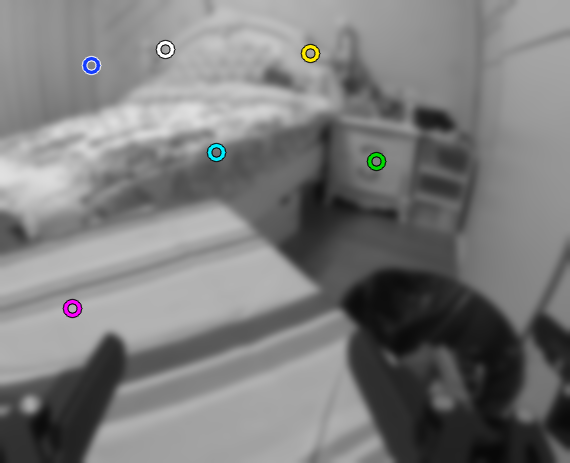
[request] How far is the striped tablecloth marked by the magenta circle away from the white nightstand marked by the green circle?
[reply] 1.76 m
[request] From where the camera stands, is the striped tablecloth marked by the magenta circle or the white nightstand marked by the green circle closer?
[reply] The striped tablecloth
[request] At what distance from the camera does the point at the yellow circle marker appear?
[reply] 2.00 m
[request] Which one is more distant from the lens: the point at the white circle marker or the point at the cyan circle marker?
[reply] The point at the white circle marker
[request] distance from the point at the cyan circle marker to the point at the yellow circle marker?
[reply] 1.49 m
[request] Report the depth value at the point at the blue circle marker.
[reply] 2.52 m
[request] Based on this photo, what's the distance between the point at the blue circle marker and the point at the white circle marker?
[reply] 0.88 m
